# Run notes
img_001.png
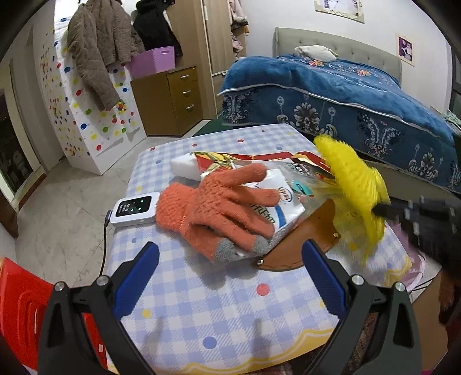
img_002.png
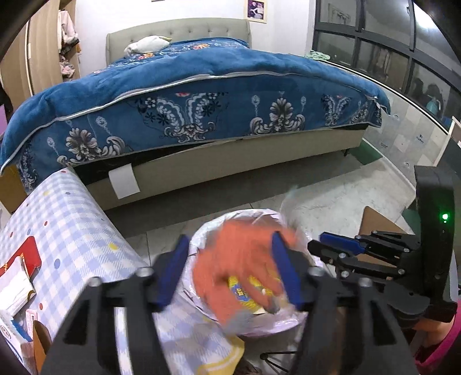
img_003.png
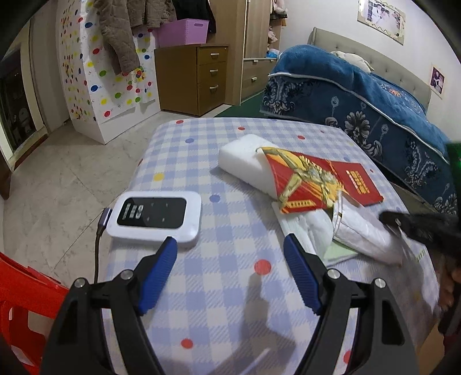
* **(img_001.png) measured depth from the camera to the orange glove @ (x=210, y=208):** 7.2 inches.
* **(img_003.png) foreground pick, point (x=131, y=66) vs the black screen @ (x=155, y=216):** The black screen @ (x=155, y=216).
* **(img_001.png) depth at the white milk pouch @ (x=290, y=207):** 8.3 inches.
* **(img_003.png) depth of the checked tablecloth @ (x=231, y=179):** 8.6 inches.
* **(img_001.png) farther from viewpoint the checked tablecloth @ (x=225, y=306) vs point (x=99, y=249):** Point (x=99, y=249).
